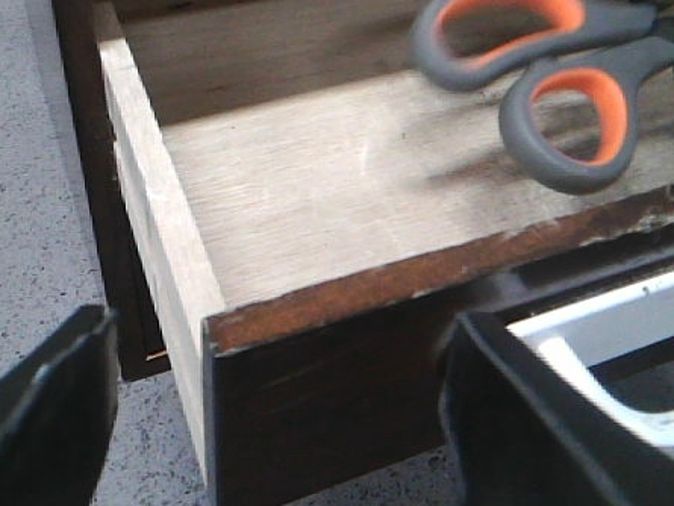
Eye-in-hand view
**Question:** On which side of the drawer at column 321, row 202 does the gripper appear in the picture, right or left?
**Answer:** Left

**Question:** which direction does the drawer at column 321, row 202 need to be dragged to reach the scissors at column 635, row 41, right or left?
**Answer:** Right

**Question:** Which direction in the image, down or up, should the scissors at column 635, row 41 be moved toward the drawer at column 321, row 202?
**Answer:** Down

